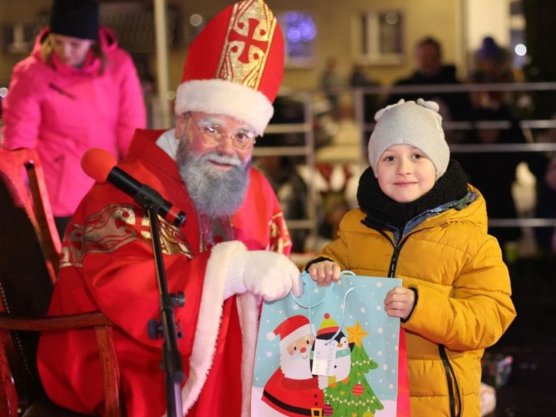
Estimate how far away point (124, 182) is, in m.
2.145
